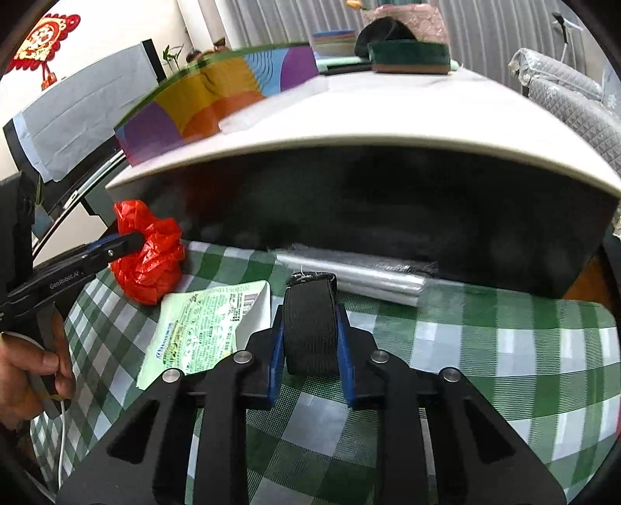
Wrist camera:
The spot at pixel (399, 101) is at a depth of 13.4 centimetres.
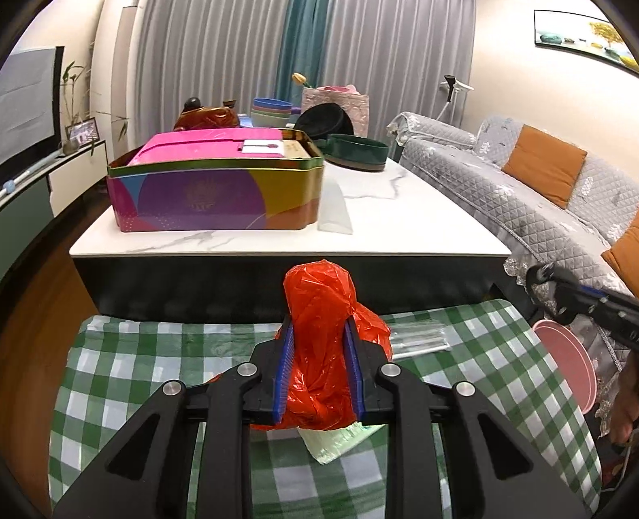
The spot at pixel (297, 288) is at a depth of 10.2 centimetres.
